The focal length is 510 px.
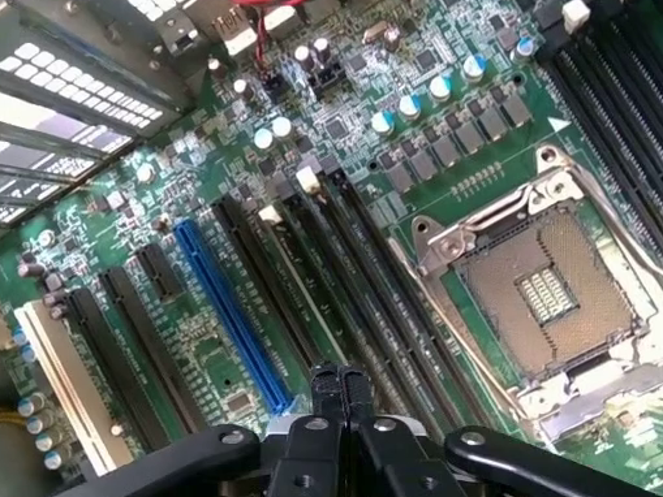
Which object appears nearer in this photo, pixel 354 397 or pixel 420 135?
pixel 354 397

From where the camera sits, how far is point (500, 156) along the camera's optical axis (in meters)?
0.21

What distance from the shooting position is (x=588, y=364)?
20.5 centimetres

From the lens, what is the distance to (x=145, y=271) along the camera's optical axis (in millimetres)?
219

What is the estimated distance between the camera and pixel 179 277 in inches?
8.97

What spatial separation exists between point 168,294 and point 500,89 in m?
0.16

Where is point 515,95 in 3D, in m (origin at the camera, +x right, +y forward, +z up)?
(0.071, 0.202, 0.060)

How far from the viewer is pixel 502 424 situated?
211mm

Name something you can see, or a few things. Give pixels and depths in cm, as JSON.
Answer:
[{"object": "green motherboard", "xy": [404, 171], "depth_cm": 20.7}]

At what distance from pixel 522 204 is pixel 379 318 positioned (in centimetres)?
7.3

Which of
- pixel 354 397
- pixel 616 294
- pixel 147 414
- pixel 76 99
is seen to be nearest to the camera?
pixel 354 397

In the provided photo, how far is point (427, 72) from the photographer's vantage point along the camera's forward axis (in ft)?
0.70

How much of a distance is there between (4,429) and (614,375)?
262mm

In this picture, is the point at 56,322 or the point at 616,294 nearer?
the point at 616,294

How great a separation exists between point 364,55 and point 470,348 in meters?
0.13

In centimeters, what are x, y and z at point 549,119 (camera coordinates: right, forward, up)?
(8.6, 20.7, 5.1)

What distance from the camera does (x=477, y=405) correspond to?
20.9cm

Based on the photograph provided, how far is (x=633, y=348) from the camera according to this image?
0.668ft
